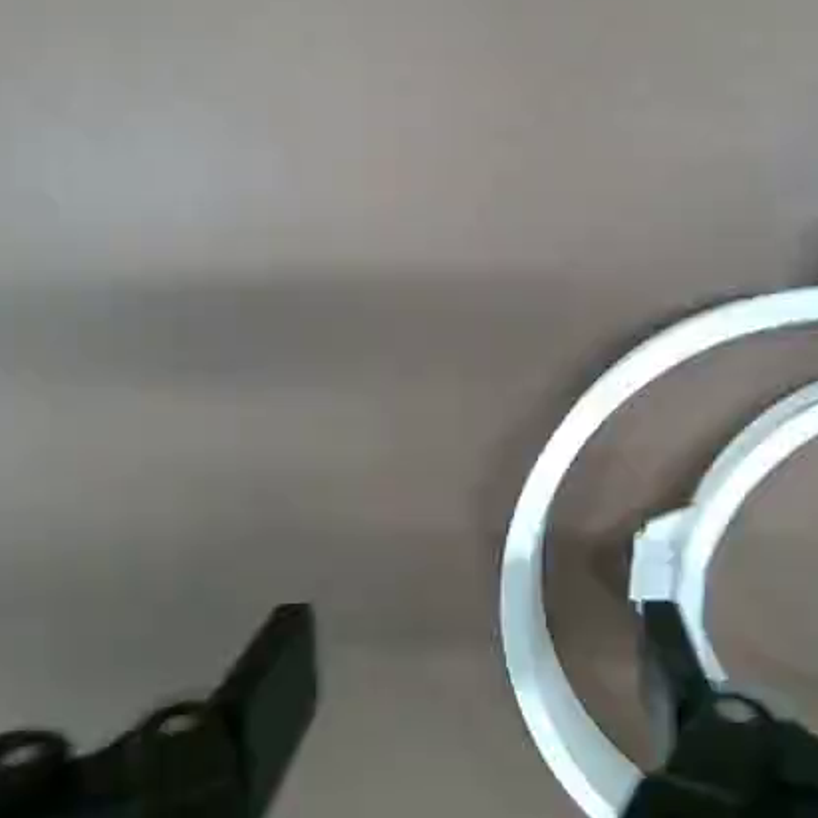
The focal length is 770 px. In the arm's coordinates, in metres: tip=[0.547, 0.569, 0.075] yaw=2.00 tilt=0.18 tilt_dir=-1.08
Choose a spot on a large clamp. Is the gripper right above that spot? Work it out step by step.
Large clamp: pixel (527, 548)
Going straight down, the gripper lands at: (518, 550)
Error right in the image ≈ 0.003 m
Error up in the image ≈ 0.001 m
Image right, in the arm's axes = (cos(yaw), sin(yaw)) = (cos(2.00), sin(2.00)) = (-0.416, 0.909)
Image up, in the arm's axes = (-sin(yaw), cos(yaw)) = (-0.909, -0.416)
Move = error right * image right + error up * image up = 0.003 * (-0.416, 0.909) + 0.001 * (-0.909, -0.416) = (-0.002, 0.002) m
Target = tip + move = (0.547, 0.569) + (-0.002, 0.002) = (0.545, 0.571) m
Length of the move = sqrt((-0.002)^2 + 0.002^2) = 0.003 m
Lined up (within 0.02 m)? 0.003 < 0.02, so yes
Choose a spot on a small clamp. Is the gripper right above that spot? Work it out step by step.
Small clamp: pixel (799, 421)
Going straight down, the gripper lands at: (518, 550)
Error right in the image ≈ 0.067 m
Error up in the image ≈ 0.035 m
Image right, in the arm's axes = (cos(yaw), sin(yaw)) = (cos(2.00), sin(2.00)) = (-0.416, 0.909)
Image up, in the arm's axes = (-sin(yaw), cos(yaw)) = (-0.909, -0.416)
Move = error right * image right + error up * image up = 0.067 * (-0.416, 0.909) + 0.035 * (-0.909, -0.416) = (-0.060, 0.046) m
Target = tip + move = (0.547, 0.569) + (-0.060, 0.046) = (0.487, 0.615) m
Length of the move = sqrt((-0.060)^2 + 0.046^2) = 0.076 m
Lined up (within 0.02 m)? 0.076 >= 0.02, so no
